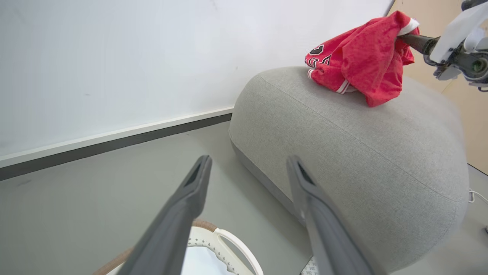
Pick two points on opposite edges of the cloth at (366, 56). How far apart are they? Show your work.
Real span ≈ 16.8 cm
Endpoints: (353, 29), (387, 100)
Span in the image = √((387 − 353)² + (100 − 29)²) = 79 px
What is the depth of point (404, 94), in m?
0.54
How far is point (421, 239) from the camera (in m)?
0.31
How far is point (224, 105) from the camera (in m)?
0.83
